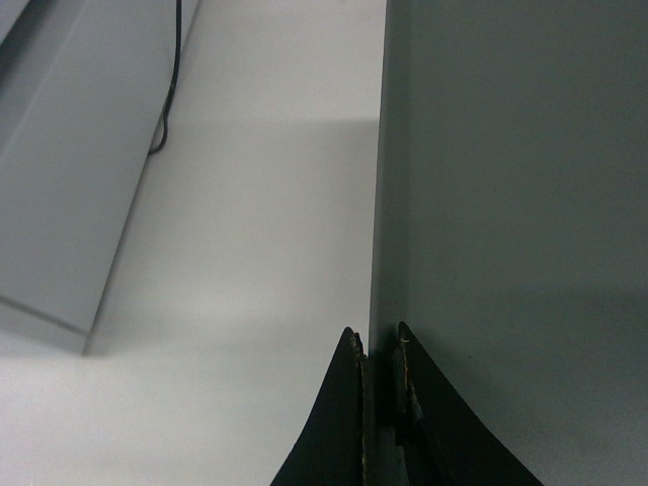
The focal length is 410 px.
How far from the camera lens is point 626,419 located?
9.6 centimetres

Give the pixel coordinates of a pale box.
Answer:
[71, 151]

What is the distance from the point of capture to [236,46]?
39.0 centimetres

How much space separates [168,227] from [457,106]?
8.96 inches

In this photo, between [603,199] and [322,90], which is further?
[322,90]

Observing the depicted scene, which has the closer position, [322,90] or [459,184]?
[459,184]

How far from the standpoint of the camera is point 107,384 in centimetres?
24.2

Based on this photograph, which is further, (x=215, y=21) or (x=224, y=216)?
(x=215, y=21)

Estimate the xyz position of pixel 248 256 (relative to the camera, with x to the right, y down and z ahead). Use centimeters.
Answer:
(-5.9, 0.5, 27.7)

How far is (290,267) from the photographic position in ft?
0.882

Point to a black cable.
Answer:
(173, 81)

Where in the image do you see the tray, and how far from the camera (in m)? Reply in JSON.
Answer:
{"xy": [506, 203], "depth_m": 0.123}

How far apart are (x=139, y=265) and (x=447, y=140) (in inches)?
9.14

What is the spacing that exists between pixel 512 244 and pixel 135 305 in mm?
239

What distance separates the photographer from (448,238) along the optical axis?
0.393ft

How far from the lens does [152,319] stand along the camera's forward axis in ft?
0.856

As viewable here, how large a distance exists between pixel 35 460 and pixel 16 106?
19.0 centimetres

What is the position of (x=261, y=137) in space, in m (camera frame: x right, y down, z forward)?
(-0.059, -0.091, 0.330)

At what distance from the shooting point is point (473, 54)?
14.8cm

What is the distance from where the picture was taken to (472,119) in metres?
0.136
